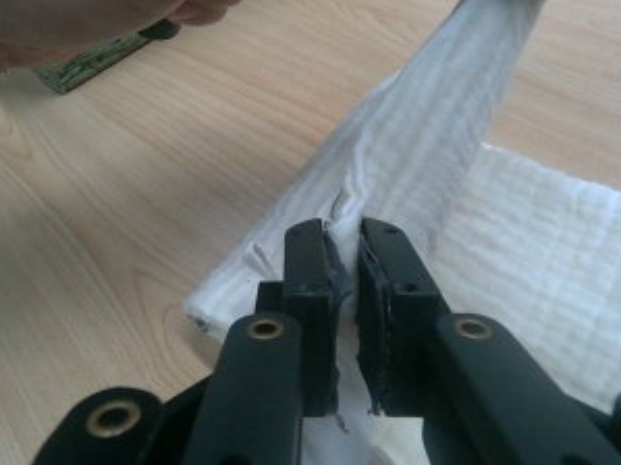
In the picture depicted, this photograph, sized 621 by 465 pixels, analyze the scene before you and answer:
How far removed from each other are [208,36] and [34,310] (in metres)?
0.231

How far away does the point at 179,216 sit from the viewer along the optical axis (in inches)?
9.10

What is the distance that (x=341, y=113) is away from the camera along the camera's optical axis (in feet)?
0.844

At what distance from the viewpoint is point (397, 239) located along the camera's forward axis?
96mm

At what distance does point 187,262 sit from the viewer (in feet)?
0.696

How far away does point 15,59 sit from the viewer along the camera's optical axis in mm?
135

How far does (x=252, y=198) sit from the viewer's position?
0.230 m

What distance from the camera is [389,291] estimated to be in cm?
7.9

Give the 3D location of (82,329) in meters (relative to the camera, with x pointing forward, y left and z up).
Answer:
(0.200, 0.103, -0.043)

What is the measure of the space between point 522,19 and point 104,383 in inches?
8.02

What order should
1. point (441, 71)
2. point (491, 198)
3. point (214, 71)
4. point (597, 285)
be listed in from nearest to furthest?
1. point (441, 71)
2. point (597, 285)
3. point (491, 198)
4. point (214, 71)

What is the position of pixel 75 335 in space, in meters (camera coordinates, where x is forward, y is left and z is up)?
(0.199, 0.105, -0.046)

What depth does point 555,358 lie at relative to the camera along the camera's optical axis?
0.157 meters

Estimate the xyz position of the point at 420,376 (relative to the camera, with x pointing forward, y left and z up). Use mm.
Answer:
(79, -19, -25)

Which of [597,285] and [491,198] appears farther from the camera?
[491,198]

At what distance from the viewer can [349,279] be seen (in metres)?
0.098

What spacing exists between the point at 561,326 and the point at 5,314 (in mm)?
244

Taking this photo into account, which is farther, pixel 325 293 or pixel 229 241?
pixel 229 241

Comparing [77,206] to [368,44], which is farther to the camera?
[368,44]

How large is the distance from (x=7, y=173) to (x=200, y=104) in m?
0.131

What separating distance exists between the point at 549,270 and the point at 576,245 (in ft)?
0.055

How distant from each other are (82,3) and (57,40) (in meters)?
0.016

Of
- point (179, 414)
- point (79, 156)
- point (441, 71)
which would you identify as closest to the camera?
point (179, 414)
